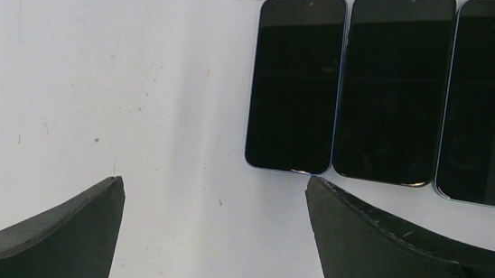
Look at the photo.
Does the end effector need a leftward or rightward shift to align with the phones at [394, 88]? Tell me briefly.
Aligning the TCP with the phones at [394, 88] requires a shift to the right.
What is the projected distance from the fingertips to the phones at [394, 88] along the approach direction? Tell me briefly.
To be level with the phones at [394, 88], the gripper must still advance 11.8cm.
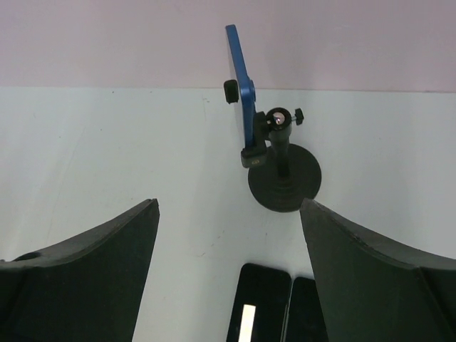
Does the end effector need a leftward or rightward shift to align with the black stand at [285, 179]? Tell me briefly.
Aligning the TCP with the black stand at [285, 179] requires a shift to the right.
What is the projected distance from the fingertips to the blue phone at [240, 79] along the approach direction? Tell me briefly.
To be level with the blue phone at [240, 79], the gripper must still advance 8.6cm.
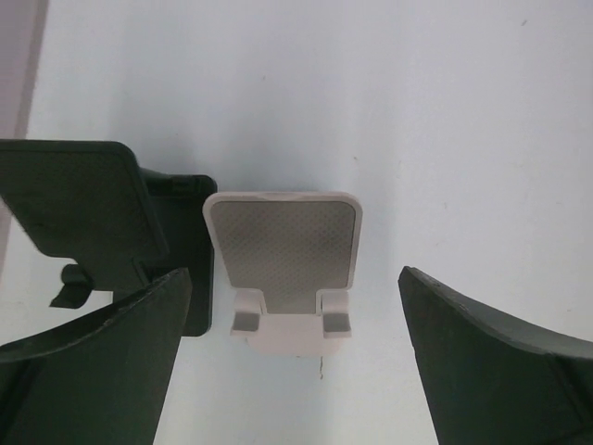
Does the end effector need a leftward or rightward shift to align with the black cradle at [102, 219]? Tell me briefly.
Aligning the TCP with the black cradle at [102, 219] requires a shift to the left.
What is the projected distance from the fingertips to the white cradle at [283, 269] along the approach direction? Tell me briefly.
To be level with the white cradle at [283, 269], the gripper must still advance 1.5cm.
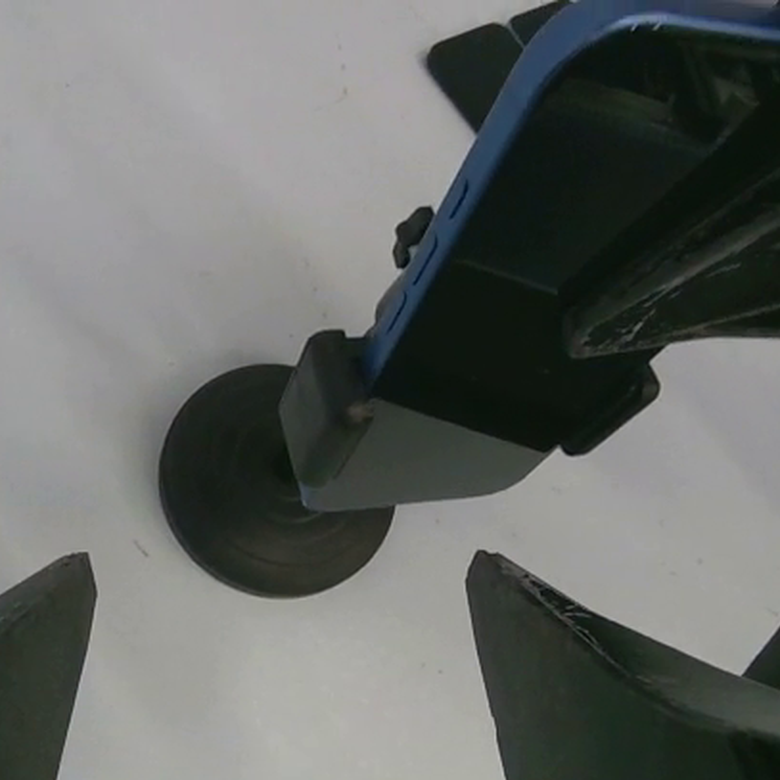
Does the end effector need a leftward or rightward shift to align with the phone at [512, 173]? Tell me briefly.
Aligning the TCP with the phone at [512, 173] requires a shift to the right.
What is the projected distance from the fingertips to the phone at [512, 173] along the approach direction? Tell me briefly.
To be level with the phone at [512, 173], the gripper must still advance 4.6cm.
